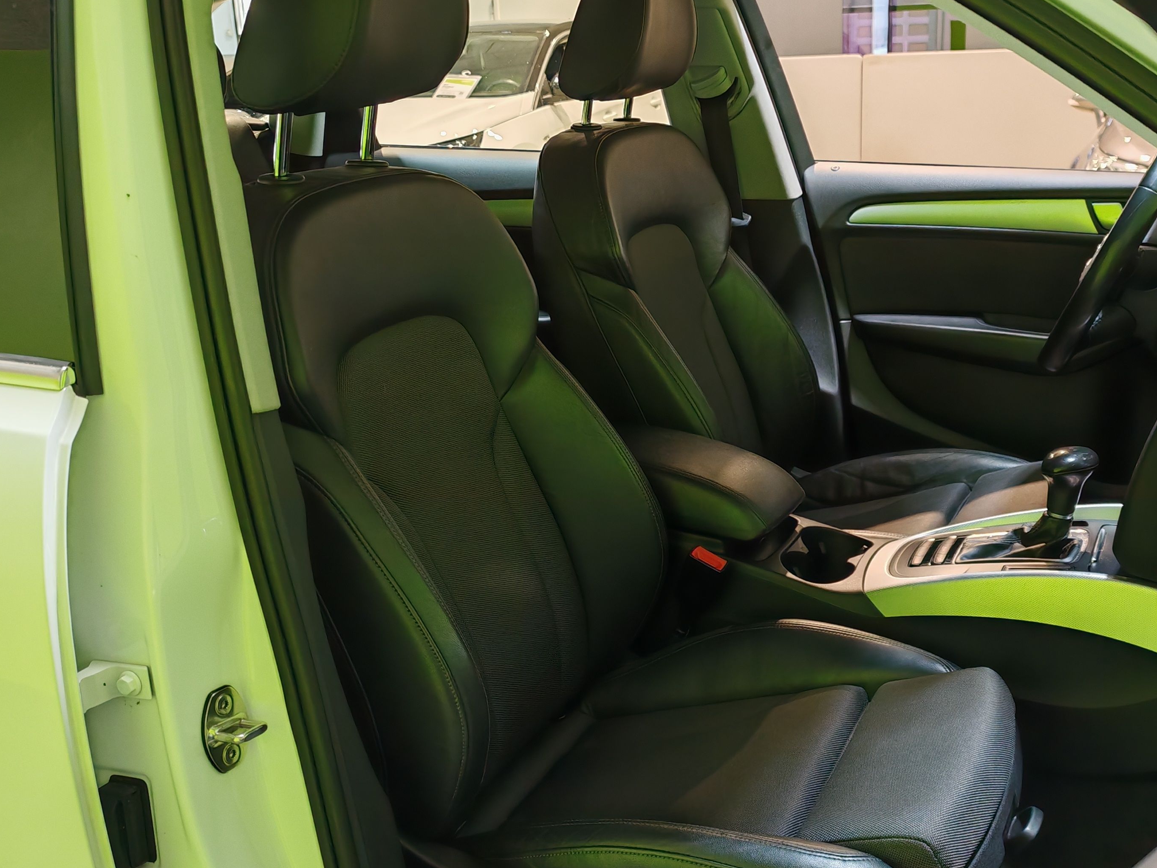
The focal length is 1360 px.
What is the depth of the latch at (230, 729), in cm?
105.4
